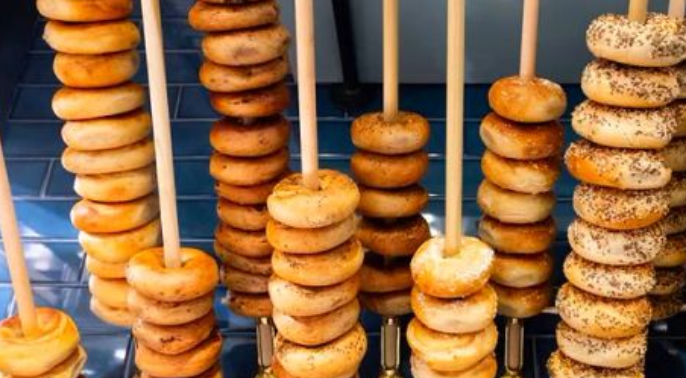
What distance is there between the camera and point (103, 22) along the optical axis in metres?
1.16

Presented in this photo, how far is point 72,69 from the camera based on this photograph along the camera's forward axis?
1.17 metres

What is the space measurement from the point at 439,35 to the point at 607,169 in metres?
0.64

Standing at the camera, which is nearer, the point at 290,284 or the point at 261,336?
the point at 290,284

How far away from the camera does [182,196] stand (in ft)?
5.39

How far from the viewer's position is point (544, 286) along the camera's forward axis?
51.6 inches

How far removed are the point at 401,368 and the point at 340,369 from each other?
0.28m

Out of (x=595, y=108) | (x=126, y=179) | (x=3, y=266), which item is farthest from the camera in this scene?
(x=3, y=266)

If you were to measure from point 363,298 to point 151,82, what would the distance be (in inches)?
16.9

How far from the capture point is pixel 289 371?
1181 millimetres

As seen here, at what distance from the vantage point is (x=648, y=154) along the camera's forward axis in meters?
1.06

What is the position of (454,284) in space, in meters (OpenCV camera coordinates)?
(0.11, 0.10, 1.10)

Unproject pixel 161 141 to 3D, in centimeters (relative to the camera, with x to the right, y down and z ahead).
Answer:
(-18, -5, 108)

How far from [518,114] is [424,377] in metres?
0.30

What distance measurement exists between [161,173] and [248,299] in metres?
0.30

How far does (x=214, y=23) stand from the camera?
1.15 meters

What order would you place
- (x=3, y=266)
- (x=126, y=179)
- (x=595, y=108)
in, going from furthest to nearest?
(x=3, y=266), (x=126, y=179), (x=595, y=108)

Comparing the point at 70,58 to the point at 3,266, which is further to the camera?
the point at 3,266

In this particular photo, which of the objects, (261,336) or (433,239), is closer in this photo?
(433,239)

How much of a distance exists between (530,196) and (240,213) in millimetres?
333

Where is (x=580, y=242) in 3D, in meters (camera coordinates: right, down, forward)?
(0.25, 0.05, 1.12)

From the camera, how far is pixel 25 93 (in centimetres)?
178

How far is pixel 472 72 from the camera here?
171 centimetres
